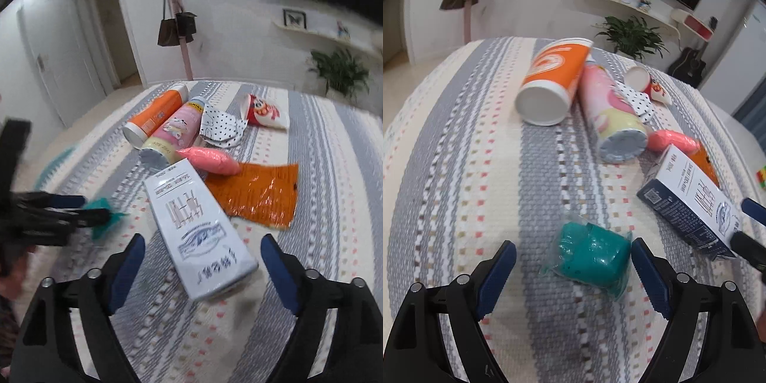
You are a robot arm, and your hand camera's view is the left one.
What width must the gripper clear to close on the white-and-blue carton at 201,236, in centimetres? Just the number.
5.3
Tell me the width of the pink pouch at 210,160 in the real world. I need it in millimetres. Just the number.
26
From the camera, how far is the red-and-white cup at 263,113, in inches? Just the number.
10.0
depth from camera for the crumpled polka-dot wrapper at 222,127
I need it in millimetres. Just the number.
269
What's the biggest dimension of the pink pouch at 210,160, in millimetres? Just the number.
72
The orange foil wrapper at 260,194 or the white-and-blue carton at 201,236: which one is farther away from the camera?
orange foil wrapper
